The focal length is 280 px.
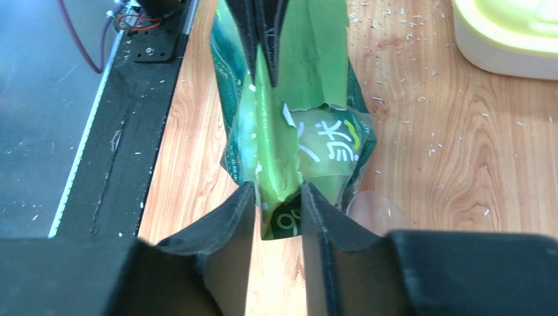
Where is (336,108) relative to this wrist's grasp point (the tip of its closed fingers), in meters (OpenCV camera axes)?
(0.045, -0.049, 0.033)

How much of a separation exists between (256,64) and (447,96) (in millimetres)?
254

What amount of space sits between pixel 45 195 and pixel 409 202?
46.8 cm

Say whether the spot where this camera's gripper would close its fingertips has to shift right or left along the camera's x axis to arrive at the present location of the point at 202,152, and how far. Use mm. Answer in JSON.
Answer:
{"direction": "left", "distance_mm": 86}

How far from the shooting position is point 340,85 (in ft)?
0.602

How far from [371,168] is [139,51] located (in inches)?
14.75

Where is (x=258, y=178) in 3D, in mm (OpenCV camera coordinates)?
(-8, 11, 138)

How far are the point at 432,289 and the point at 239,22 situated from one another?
134mm

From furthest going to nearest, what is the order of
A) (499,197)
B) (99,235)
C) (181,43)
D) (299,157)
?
1. (181,43)
2. (99,235)
3. (499,197)
4. (299,157)

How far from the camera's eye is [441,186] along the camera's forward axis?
281 mm

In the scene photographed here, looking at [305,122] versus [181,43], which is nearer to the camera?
[305,122]

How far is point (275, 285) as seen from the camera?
29.1 centimetres

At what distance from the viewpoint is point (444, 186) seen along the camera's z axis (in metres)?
0.281

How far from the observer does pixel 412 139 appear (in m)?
0.302

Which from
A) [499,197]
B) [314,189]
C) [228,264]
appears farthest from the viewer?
[499,197]

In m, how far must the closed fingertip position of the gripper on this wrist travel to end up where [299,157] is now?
0.032

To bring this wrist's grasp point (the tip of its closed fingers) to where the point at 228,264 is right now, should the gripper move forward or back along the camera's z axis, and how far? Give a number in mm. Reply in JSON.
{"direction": "back", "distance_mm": 78}

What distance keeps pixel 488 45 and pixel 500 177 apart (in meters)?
0.125

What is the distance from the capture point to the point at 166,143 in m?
0.373

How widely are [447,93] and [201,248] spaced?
32.9 cm

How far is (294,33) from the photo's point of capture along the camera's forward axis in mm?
179

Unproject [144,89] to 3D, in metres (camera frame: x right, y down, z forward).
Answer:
(-0.190, -0.097, 0.405)

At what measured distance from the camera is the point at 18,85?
1.544 ft

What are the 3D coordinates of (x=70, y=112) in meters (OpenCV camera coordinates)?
(-0.313, -0.067, 0.425)

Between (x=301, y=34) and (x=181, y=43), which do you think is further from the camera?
(x=181, y=43)

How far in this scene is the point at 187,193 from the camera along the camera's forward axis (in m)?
0.344

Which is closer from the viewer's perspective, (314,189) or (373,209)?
(314,189)
